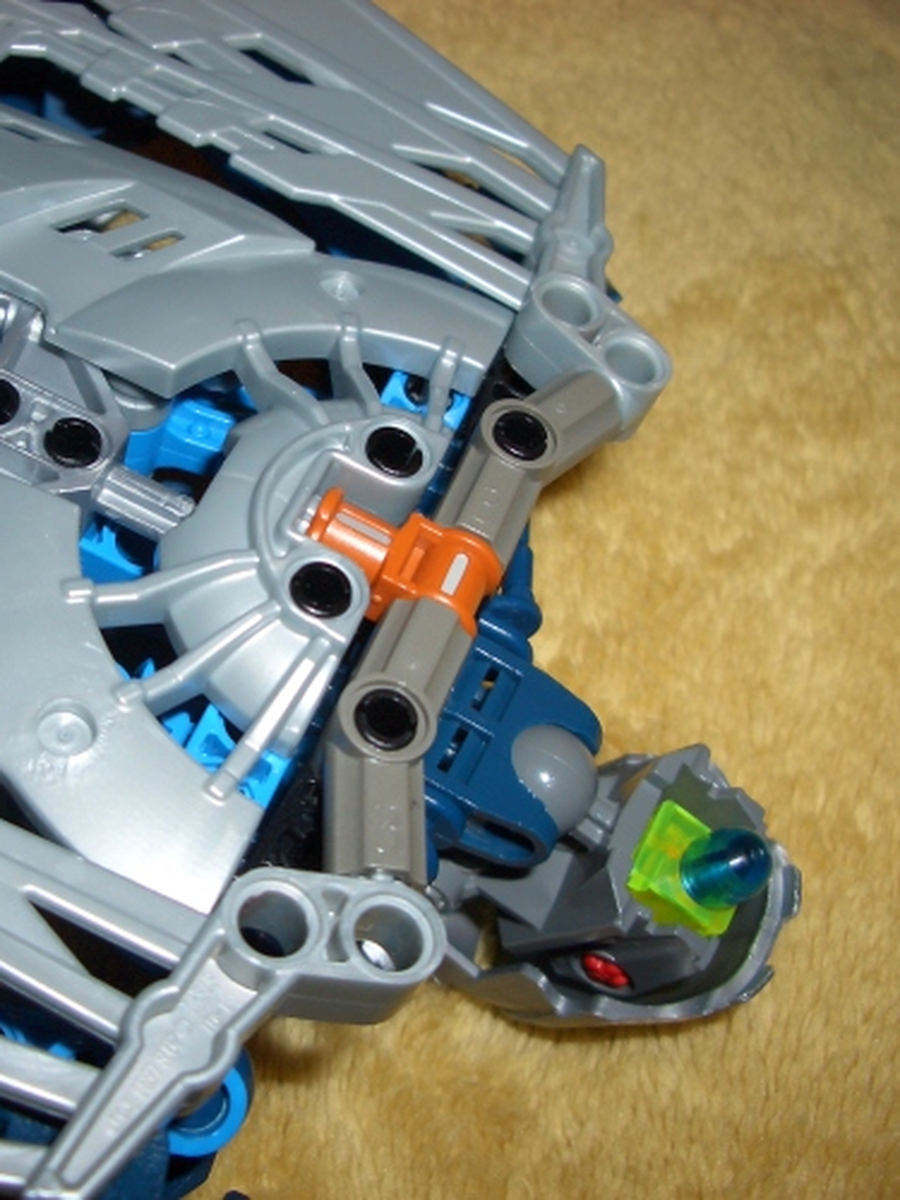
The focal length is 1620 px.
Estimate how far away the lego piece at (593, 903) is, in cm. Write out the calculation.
Endpoints: (429, 891), (801, 891)
Actual size ≈ 3.5 cm
Size in the image = 801 − 429 = 372 px
Depth = focal length × actual size / size in the image = 1620 × 3.5 / 372 = 15.2 cm
